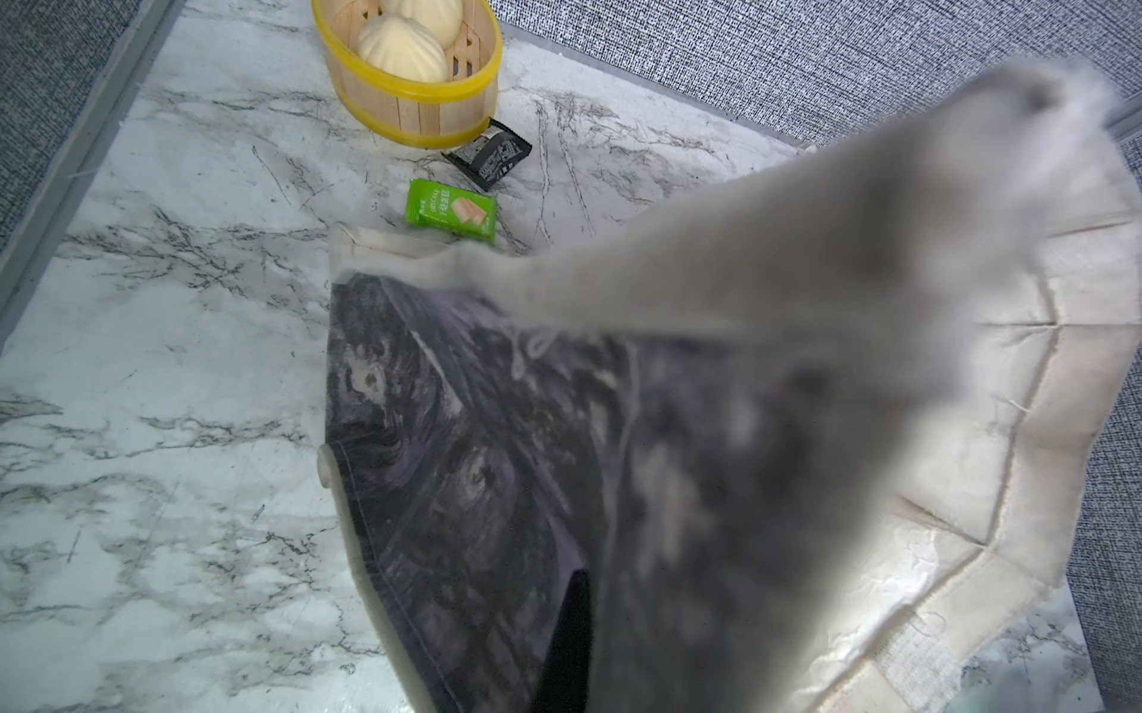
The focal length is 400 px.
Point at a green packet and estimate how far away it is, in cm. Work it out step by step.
Position in the image: (442, 206)
Edges: (448, 230), (458, 187)
Size in the image = √((458 − 448)² + (230 − 187)²) = 44 px
Physical size ≈ 4.3 cm
Depth = focal length × physical size / size in the image = 400 × 4.3 / 44 = 39.1 cm
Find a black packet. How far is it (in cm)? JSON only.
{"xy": [497, 150], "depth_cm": 40.5}
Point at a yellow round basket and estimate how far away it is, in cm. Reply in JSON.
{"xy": [430, 114], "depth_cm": 36.8}
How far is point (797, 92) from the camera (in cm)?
57.8
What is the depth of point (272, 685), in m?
0.257
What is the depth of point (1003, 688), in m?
0.446
